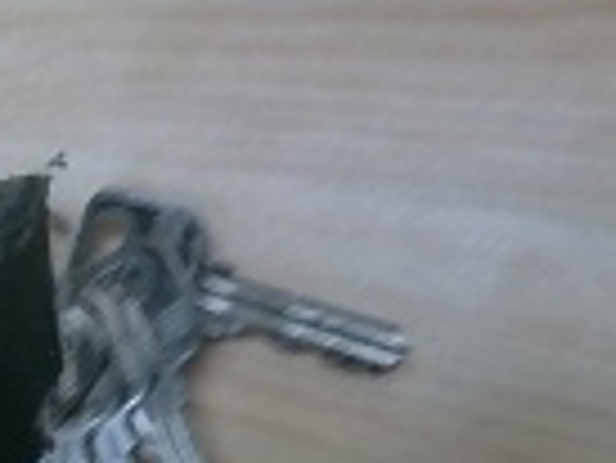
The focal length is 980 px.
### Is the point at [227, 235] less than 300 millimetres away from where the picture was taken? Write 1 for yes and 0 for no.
1

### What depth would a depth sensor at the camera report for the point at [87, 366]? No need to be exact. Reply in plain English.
About 145 millimetres from the camera.

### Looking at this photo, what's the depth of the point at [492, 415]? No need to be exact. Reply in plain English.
It's 143 millimetres away.

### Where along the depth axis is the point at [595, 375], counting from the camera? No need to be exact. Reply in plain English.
Its depth is about 143 millimetres.

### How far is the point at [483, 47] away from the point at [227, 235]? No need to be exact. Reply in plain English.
Around 51 millimetres.

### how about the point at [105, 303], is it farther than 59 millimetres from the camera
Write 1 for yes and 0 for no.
1

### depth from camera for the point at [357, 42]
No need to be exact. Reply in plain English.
Looks like 158 millimetres.

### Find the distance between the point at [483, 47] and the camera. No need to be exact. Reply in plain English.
Depth: 157 millimetres.

